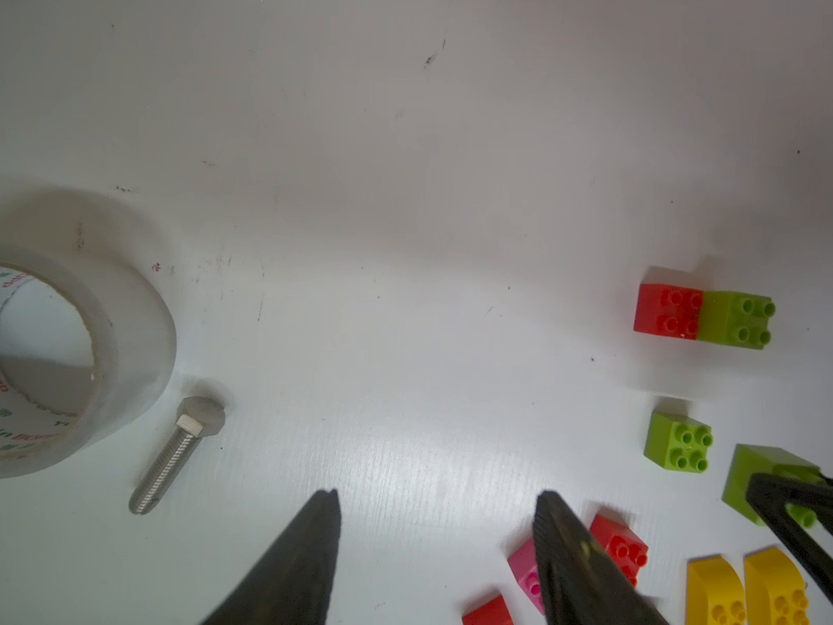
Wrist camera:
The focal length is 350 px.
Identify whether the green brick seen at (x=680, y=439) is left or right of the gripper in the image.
Right
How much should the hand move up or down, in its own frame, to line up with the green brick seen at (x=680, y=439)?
Down: 9.1 centimetres
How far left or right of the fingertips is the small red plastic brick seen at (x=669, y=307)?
Right: 15.5 centimetres
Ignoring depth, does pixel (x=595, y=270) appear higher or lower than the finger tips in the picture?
Higher
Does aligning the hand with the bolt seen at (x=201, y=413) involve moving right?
No
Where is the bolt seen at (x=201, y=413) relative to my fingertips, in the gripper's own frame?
Left: 12.8 centimetres, then down: 4.3 centimetres, then forward: 8.3 centimetres
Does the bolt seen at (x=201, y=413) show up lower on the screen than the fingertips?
No
